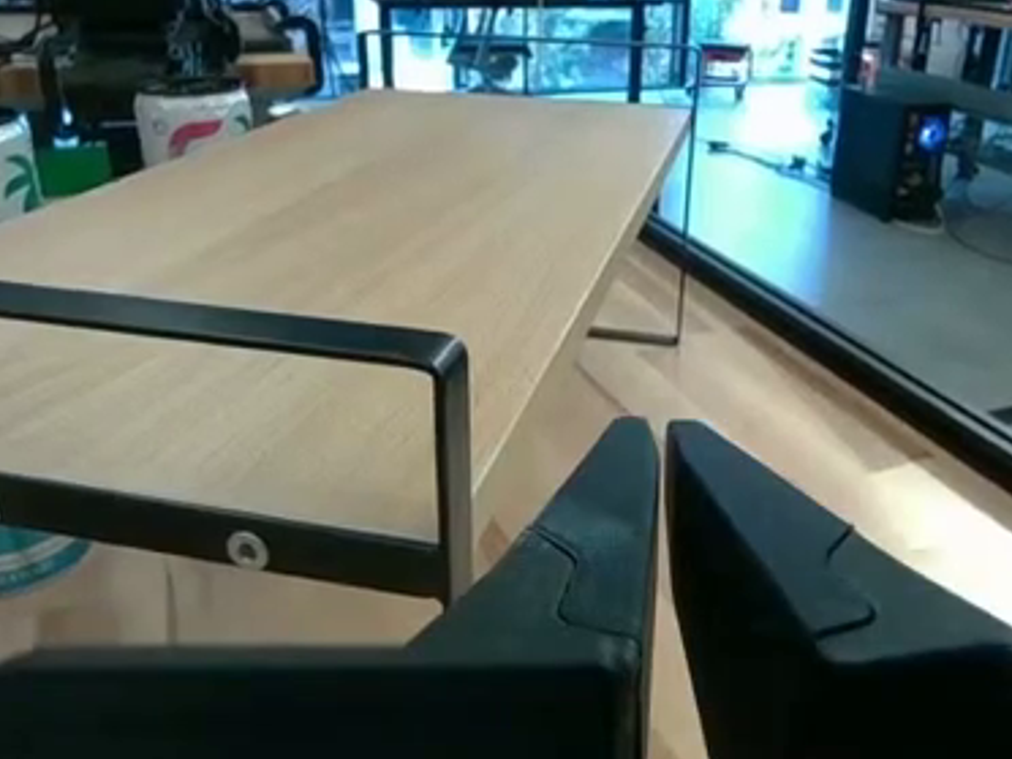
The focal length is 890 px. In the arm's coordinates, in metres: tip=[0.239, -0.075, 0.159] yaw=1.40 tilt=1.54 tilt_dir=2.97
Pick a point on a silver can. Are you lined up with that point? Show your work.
Silver can: pixel (4, 561)
Spot straight below the gripper: (663, 625)
Error right in the image ≈ -0.220 m
Error up in the image ≈ 0.167 m
Image right, in the arm's axes = (cos(yaw), sin(yaw)) = (cos(1.40), sin(1.40)) = (0.170, 0.985)
Image up, in the arm's axes = (-sin(yaw), cos(yaw)) = (-0.985, 0.170)
Move = error right × image right + error up × image up = -0.220 × (0.170, 0.985) + 0.167 × (-0.985, 0.170) = (-0.202, -0.188) m
Goal = tip + move = (0.239, -0.075) + (-0.202, -0.188) = (0.037, -0.263) m
Length of the move = √((-0.202)² + (-0.188)²) = 0.276 m
Lined up (within 0.02 m)? 0.276 ≥ 0.02, so no
